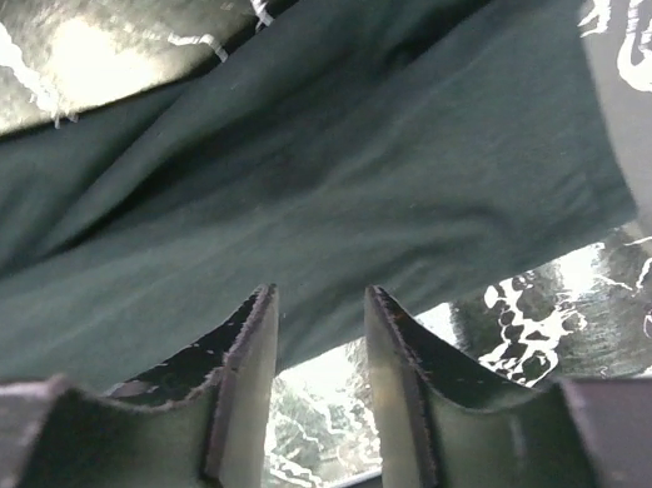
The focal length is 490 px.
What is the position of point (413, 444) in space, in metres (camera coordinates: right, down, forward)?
(0.014, 0.032, 0.079)

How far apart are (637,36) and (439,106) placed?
0.253ft

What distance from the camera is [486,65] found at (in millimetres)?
177

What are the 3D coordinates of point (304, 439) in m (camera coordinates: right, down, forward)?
(-0.014, 0.131, 0.331)

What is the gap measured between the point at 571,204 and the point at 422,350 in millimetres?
162

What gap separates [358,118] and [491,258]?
0.104 metres

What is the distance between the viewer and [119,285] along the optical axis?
223 millimetres

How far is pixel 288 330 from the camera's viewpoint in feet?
0.844

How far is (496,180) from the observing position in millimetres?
211

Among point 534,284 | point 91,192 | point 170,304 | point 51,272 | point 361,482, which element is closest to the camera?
point 91,192

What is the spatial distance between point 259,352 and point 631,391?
94 millimetres

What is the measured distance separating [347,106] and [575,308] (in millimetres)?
188

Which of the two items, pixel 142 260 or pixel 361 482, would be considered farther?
pixel 361 482

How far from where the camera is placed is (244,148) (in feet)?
0.607

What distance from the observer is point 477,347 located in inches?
11.44

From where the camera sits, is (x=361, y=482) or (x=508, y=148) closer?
(x=508, y=148)

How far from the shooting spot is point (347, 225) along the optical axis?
0.218 meters

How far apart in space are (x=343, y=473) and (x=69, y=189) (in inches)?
11.39

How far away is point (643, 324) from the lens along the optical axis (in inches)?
11.75

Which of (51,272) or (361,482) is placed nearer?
(51,272)

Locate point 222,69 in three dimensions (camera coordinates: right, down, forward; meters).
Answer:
(-0.035, -0.059, 0.165)

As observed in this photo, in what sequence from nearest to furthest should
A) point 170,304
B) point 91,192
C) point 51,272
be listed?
1. point 91,192
2. point 51,272
3. point 170,304

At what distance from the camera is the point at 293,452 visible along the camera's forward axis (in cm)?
34.0
